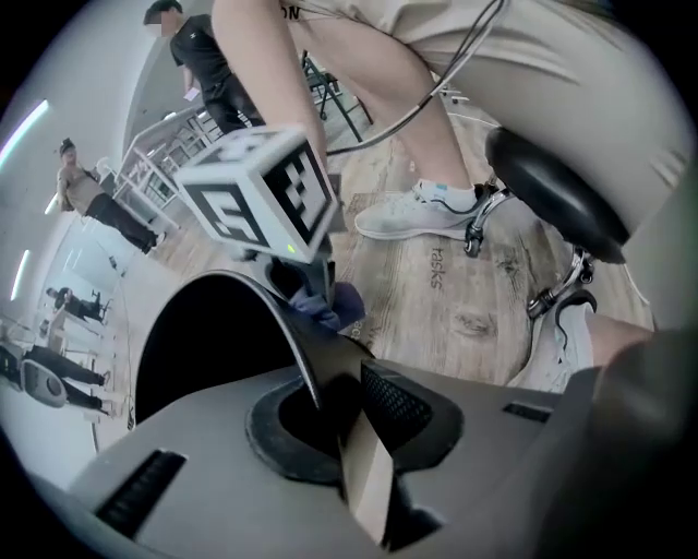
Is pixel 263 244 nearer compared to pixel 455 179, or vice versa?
pixel 263 244

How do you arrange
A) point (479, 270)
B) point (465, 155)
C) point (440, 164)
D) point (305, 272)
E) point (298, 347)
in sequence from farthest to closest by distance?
point (465, 155) > point (479, 270) > point (440, 164) > point (305, 272) > point (298, 347)

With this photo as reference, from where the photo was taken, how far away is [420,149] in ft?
0.798

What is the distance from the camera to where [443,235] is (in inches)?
13.52

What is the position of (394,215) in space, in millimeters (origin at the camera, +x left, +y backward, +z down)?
(-101, -355, -147)

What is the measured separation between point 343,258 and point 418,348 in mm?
259

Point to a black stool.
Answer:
(556, 197)

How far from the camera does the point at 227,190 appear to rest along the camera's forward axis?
6.5 centimetres

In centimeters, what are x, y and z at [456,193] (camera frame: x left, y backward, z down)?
(-20.4, -26.2, -16.5)

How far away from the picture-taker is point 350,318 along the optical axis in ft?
0.728

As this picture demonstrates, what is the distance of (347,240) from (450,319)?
0.984 ft

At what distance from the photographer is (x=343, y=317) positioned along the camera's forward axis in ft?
0.704

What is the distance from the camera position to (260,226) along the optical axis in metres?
0.085

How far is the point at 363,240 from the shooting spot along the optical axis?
0.406 metres

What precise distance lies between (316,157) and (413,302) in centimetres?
28.3

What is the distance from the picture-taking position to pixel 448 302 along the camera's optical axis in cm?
28.4

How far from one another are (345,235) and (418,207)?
0.197 metres

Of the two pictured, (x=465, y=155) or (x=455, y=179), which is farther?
(x=465, y=155)
